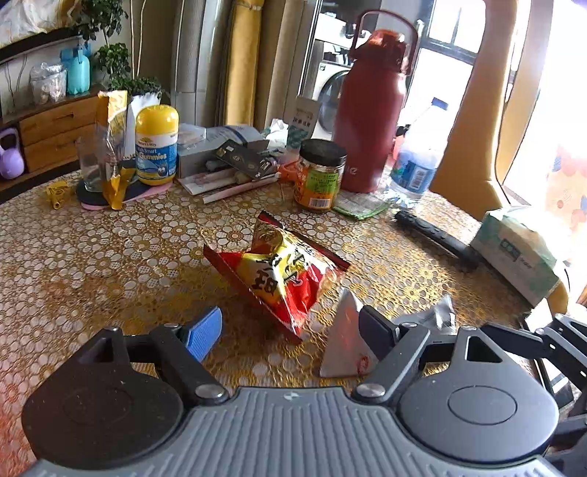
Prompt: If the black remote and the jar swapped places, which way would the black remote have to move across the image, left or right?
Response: left

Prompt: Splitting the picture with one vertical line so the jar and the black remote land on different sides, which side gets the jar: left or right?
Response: left

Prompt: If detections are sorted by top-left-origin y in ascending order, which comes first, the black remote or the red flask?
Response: the red flask

